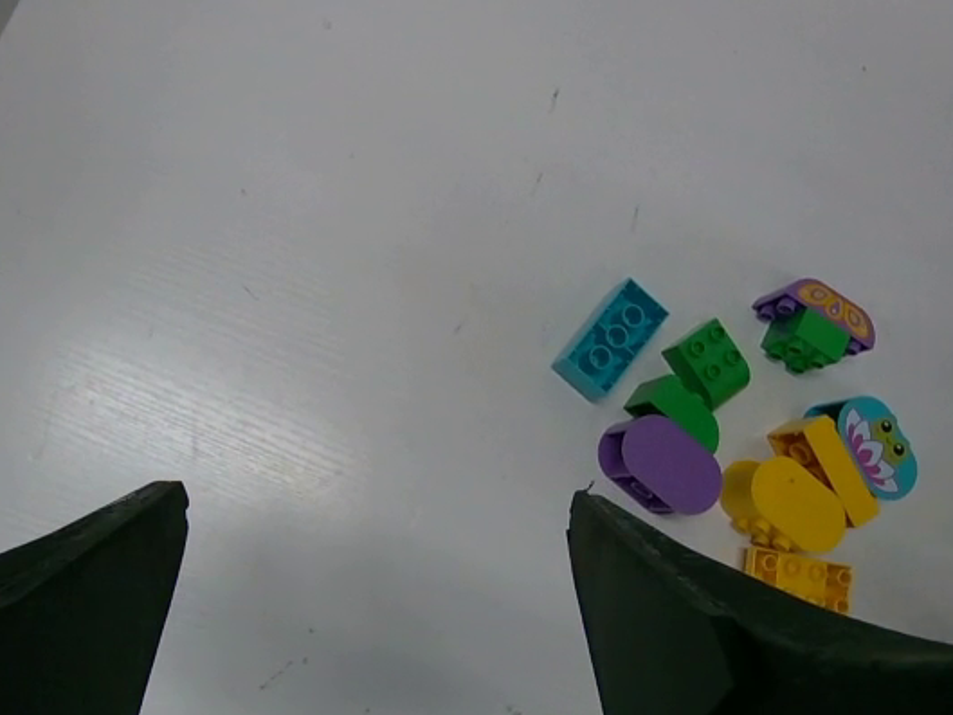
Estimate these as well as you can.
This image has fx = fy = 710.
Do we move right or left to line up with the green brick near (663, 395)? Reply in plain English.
From the hand's current position, the green brick near (663, 395) is to the right.
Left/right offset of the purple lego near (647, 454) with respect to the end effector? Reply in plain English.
Compared with the fingertips, the purple lego near (647, 454) sits off to the side by 14 centimeters right.
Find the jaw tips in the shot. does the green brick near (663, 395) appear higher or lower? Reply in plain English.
The green brick near (663, 395) is higher in the shot.
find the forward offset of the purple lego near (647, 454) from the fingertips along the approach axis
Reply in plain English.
The along-axis distance from the fingertips to the purple lego near (647, 454) works out to 15 centimeters.
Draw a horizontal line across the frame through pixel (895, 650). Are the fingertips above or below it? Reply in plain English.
The fingertips appear above pixel (895, 650) in the frame.
